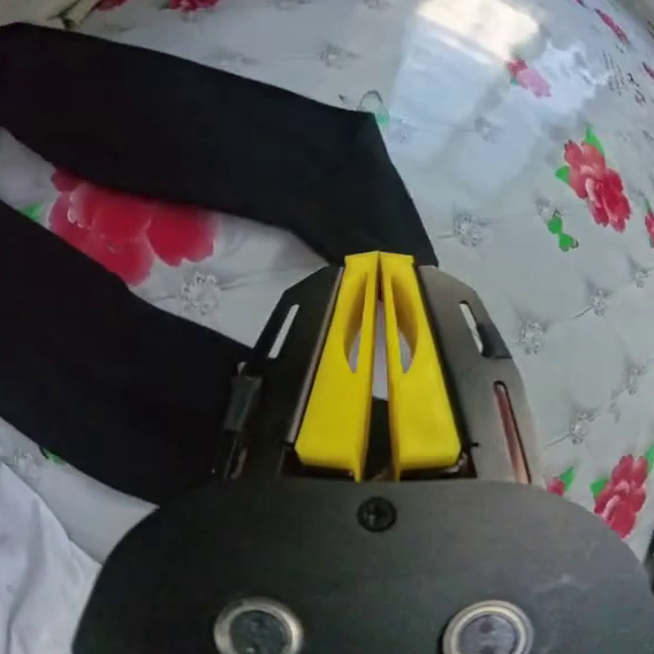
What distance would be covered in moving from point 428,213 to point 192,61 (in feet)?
0.933

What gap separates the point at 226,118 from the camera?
23.9 centimetres

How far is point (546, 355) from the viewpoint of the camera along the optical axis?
26.3 centimetres

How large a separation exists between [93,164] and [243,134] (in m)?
0.140

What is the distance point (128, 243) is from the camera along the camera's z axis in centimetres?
22.5

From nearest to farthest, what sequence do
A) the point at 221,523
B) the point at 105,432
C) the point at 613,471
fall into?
the point at 221,523 → the point at 105,432 → the point at 613,471

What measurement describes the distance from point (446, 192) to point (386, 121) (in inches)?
3.59

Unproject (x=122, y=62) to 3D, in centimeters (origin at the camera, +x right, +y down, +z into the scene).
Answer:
(-22.9, -25.9, 22.8)

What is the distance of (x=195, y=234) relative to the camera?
0.232m

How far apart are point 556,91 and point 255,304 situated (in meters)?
0.497

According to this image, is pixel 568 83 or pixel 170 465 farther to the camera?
pixel 568 83

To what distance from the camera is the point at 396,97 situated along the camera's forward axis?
0.265 metres

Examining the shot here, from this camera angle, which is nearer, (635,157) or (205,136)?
(205,136)

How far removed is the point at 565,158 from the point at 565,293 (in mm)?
181

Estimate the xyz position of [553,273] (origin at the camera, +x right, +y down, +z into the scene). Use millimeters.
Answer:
(227, -46, 271)

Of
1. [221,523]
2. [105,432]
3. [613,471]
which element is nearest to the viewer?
[221,523]

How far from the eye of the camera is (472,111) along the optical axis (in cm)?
27.5

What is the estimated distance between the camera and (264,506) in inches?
2.09

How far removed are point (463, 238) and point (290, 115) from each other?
19.2cm

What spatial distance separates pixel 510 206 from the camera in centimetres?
27.0

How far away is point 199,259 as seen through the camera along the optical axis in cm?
23.1

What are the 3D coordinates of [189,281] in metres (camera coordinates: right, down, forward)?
(-0.103, -0.031, 0.229)
